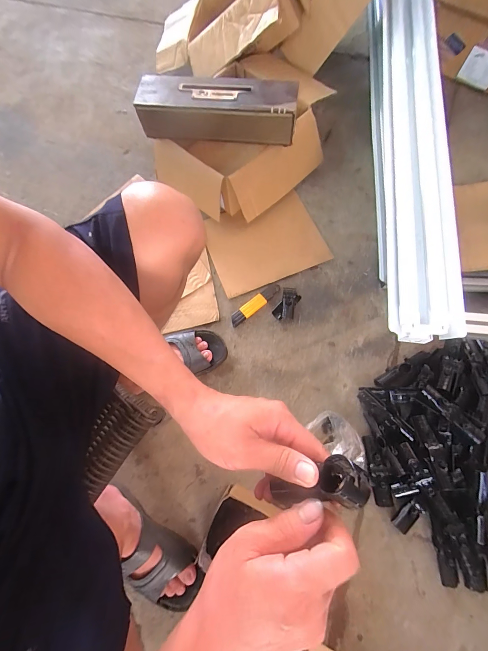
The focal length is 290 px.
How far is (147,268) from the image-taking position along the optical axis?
34.7 cm

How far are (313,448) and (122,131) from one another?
1179mm

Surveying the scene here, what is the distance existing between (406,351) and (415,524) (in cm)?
36.2

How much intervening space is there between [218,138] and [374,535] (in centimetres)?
96.7

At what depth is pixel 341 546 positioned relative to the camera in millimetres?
214

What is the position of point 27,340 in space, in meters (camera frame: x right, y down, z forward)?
(-0.279, 0.019, 0.372)

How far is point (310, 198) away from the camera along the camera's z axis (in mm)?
842

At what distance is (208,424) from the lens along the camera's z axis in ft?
0.832

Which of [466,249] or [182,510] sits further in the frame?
[466,249]

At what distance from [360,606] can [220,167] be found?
1.107 metres

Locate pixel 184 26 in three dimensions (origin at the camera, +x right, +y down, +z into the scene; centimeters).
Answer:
(-21.6, -108.5, 104.9)

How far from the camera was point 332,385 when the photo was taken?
2.189 ft

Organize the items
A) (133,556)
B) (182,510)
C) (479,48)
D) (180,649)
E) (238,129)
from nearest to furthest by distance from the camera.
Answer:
1. (180,649)
2. (133,556)
3. (182,510)
4. (238,129)
5. (479,48)

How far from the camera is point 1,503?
1.004ft

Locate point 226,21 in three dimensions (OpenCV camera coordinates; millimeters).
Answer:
(-52, -893, 847)

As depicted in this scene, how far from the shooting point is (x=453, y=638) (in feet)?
1.723

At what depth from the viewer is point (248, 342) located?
2.317 feet

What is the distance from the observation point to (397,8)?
768 millimetres

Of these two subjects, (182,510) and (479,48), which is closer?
(182,510)

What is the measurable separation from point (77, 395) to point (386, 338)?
2.164ft

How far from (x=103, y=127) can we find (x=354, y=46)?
950 millimetres

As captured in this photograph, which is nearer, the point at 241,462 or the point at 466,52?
the point at 241,462

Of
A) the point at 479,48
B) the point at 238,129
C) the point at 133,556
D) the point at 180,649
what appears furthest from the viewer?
the point at 479,48
